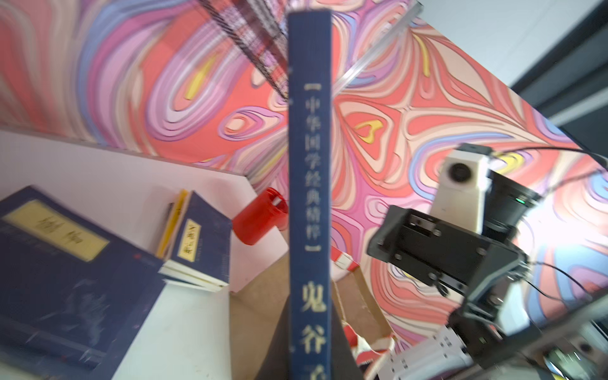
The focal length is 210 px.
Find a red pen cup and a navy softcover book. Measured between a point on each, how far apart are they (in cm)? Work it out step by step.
Red pen cup: pixel (264, 212), depth: about 62.9 cm
Navy softcover book: pixel (81, 284), depth: about 26.3 cm
Gap in the image plane: about 16.4 cm
Depth gap = 62.9 - 26.3 = 36.6 cm
Distance = sqrt(gap in the image plane^2 + depth gap^2) = sqrt(16.4^2 + 36.6^2) = 40.1 cm
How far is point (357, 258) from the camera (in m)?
0.834
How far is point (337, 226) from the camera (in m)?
0.869
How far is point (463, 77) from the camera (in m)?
0.754
